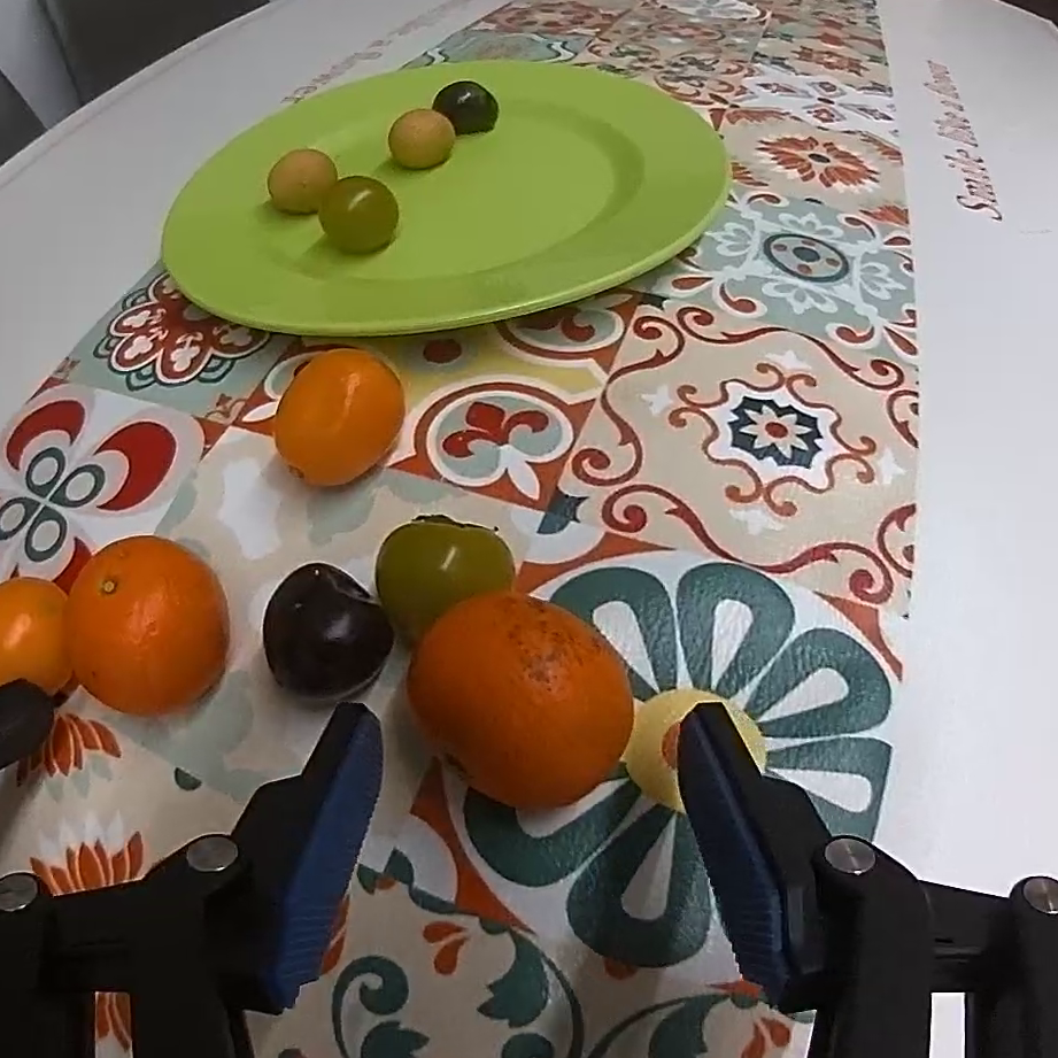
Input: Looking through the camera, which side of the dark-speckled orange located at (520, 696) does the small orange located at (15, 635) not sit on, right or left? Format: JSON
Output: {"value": "right"}
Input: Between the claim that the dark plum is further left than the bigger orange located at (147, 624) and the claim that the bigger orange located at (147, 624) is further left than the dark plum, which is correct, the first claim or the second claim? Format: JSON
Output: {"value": "the second claim"}
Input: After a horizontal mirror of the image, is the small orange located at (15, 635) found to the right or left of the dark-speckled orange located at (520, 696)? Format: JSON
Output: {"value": "right"}
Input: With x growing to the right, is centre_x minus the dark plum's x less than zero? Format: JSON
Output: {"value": "no"}
